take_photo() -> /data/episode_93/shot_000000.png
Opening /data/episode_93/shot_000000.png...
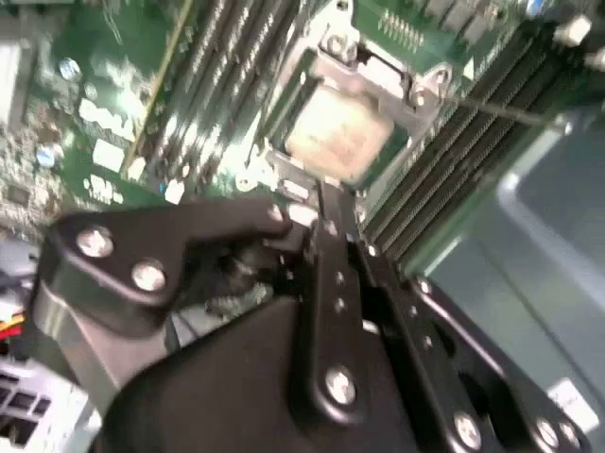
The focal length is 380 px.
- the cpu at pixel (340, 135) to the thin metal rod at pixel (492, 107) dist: 7.6cm
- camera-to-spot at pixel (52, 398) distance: 21.6cm
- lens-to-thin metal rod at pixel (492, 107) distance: 18.0cm
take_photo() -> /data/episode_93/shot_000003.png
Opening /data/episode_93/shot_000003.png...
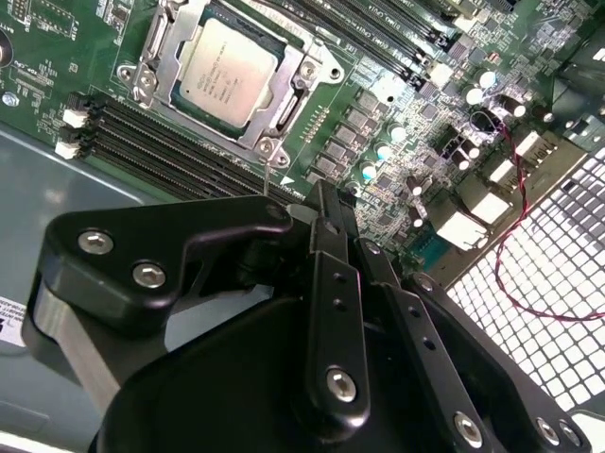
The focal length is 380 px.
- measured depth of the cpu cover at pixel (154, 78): 19.0cm
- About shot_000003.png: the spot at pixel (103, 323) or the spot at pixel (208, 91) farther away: the spot at pixel (208, 91)
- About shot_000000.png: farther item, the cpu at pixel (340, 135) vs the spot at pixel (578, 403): the cpu at pixel (340, 135)
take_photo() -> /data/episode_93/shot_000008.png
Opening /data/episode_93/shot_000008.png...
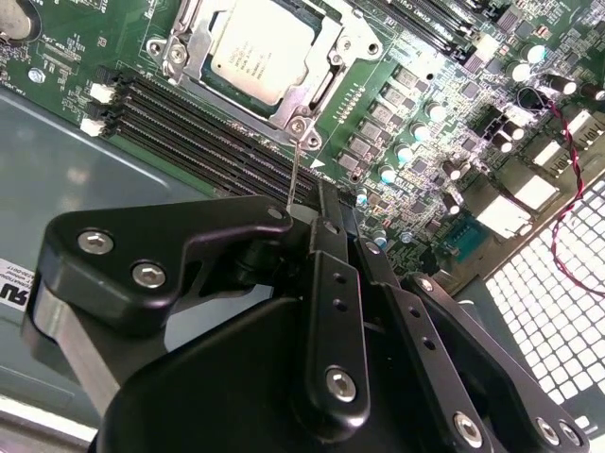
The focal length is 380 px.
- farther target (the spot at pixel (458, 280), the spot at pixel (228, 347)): the spot at pixel (458, 280)
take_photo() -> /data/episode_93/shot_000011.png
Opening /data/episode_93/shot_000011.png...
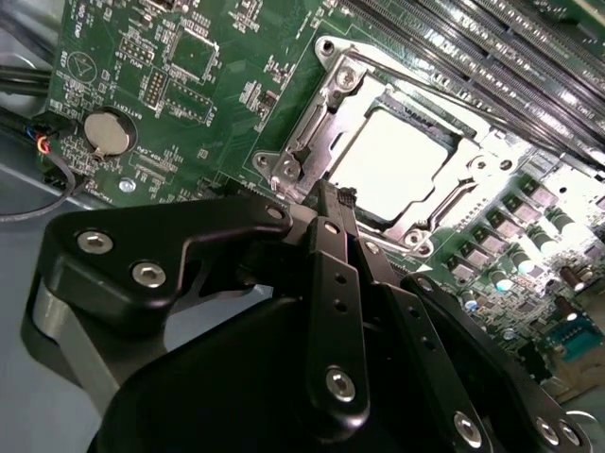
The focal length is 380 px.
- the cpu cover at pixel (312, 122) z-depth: 15.6cm
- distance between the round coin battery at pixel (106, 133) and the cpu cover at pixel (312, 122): 9.1cm
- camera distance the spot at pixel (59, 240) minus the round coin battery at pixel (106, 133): -9.6cm
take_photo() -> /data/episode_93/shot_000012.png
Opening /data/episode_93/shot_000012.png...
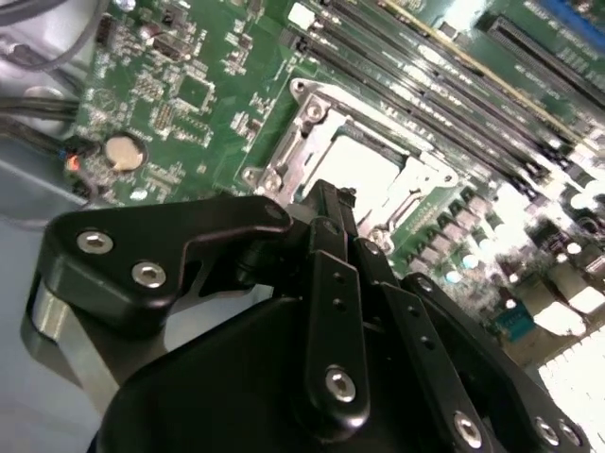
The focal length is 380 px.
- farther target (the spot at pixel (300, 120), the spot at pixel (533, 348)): the spot at pixel (533, 348)
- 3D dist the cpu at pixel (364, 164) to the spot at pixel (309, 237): 9.3cm
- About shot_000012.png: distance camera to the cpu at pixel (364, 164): 19.7cm
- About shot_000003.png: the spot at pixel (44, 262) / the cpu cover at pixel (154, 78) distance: 14.8cm
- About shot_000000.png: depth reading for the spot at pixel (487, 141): 18.9cm
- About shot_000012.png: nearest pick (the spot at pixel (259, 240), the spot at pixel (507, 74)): the spot at pixel (259, 240)
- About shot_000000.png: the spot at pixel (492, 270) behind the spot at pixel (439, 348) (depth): 9.6cm
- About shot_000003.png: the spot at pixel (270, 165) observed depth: 21.9cm
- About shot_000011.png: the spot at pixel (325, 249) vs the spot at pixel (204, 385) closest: the spot at pixel (204, 385)
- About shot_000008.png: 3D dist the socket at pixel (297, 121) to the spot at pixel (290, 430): 16.2cm
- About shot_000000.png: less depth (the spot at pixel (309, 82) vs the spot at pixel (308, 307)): the spot at pixel (308, 307)
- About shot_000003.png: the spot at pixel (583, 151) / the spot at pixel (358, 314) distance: 15.9cm
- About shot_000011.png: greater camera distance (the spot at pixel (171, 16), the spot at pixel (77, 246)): the spot at pixel (171, 16)
